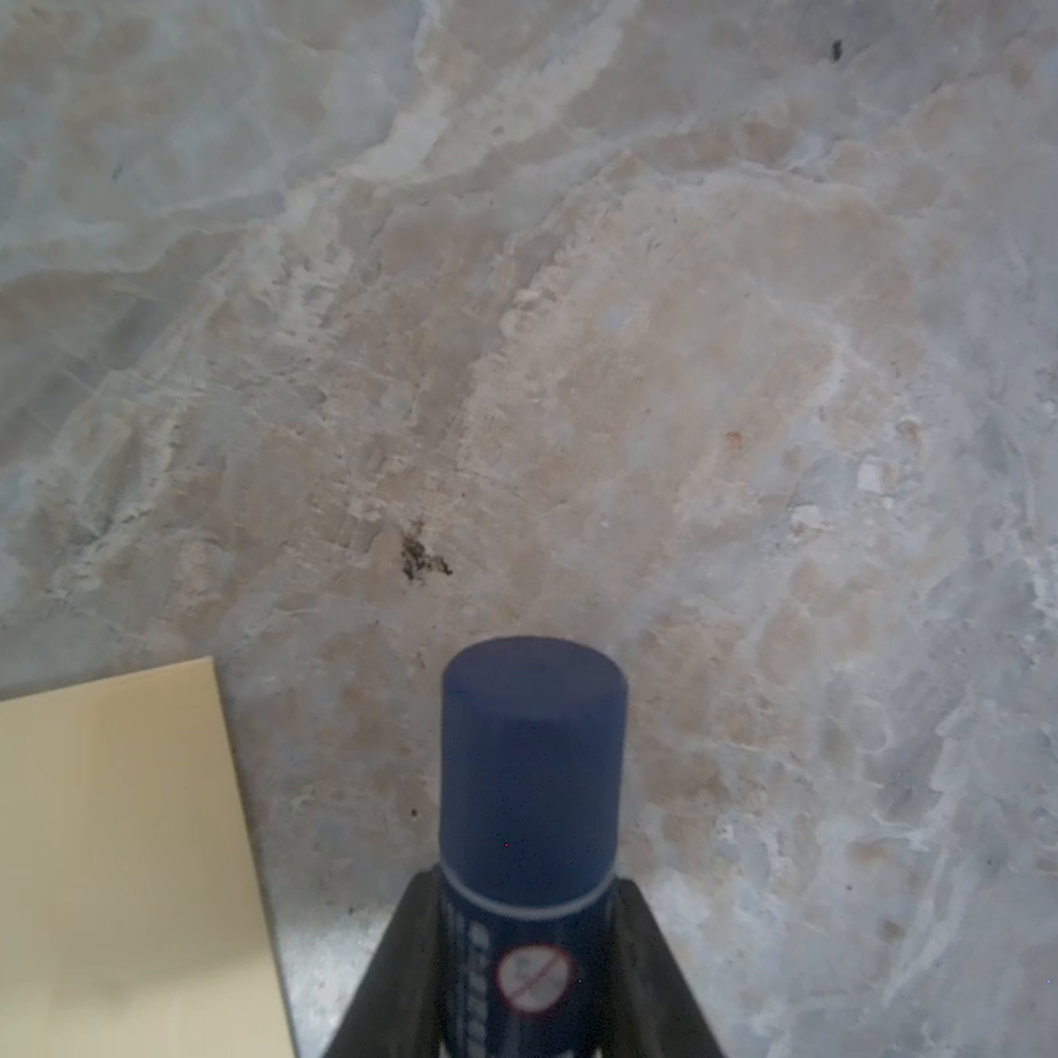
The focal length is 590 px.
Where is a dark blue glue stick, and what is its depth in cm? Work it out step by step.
Position in the image: (532, 696)
Edges: (441, 846), (614, 849)
Apparent span = sqrt((614 - 441)^2 + (849 - 846)^2) = 173 px
True span ≈ 2.2 cm
Depth = focal length * true span / apparent span = 590 * 2.2 / 173 = 7.5 cm
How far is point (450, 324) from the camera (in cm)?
10.8
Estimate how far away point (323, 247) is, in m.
0.10
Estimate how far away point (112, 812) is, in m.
0.10
